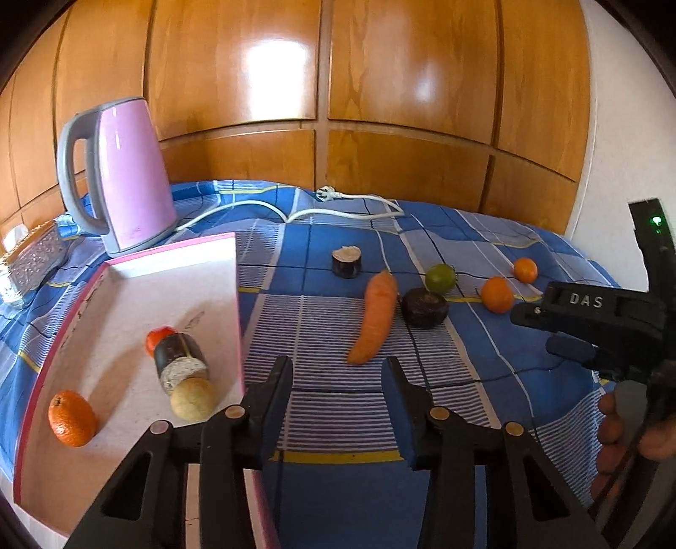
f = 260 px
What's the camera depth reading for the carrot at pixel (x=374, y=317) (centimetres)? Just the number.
20.1

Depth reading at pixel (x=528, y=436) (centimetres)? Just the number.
5.6

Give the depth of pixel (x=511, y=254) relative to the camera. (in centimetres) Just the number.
36.6

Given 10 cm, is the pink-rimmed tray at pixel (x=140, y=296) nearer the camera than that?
no

